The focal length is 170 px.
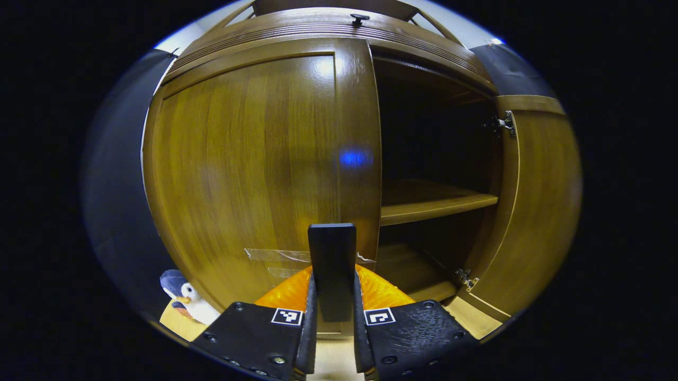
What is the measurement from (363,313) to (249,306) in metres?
0.061

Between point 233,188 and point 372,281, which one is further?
point 233,188

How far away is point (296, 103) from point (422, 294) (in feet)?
1.532

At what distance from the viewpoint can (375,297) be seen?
0.266ft

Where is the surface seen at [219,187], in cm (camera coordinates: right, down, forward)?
(-10.5, -0.6, 12.5)

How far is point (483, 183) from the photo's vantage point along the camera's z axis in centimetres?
23.3

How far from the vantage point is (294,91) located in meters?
0.109

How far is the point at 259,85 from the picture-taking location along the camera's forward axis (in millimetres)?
103

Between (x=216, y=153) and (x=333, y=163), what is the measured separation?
0.103 metres

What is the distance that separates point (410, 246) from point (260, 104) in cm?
61.4

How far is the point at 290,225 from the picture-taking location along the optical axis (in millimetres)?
142

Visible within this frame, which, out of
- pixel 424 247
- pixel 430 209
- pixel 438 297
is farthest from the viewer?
pixel 424 247

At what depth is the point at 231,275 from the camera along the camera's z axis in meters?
0.154

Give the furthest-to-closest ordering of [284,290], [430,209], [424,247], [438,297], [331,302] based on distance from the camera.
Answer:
[424,247] → [438,297] → [430,209] → [331,302] → [284,290]

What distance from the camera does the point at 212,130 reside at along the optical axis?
0.360 ft

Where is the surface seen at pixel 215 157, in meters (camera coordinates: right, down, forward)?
(-0.105, -0.035, 0.117)

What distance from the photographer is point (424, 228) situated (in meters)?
0.487

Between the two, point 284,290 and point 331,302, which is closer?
point 284,290

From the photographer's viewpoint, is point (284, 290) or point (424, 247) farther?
point (424, 247)

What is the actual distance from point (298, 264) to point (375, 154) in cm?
13.9

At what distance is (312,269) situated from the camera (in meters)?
0.112

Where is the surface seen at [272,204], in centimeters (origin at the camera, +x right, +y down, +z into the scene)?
(-5.5, 1.1, 13.5)

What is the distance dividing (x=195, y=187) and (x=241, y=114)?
3.51 inches
